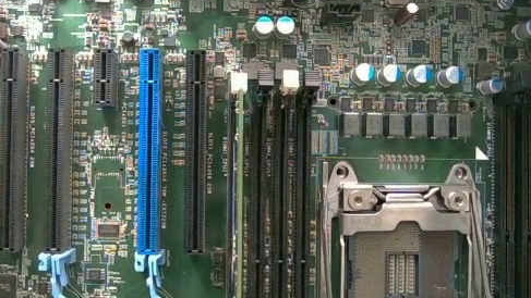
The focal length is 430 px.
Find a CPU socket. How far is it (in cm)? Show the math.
Pixel: (410, 264)
Endpoints: (320, 272), (487, 275)
Apparent size = sqrt((487 - 320)^2 + (275 - 272)^2) = 167 px
Physical size: about 7.8 cm
Depth = focal length * physical size / apparent size = 430 * 7.8 / 167 = 20.1 cm
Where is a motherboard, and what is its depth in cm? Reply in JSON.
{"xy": [120, 215], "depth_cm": 19.8}
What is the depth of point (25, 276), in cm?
19.6
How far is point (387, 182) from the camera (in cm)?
20.1
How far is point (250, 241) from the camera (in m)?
0.197
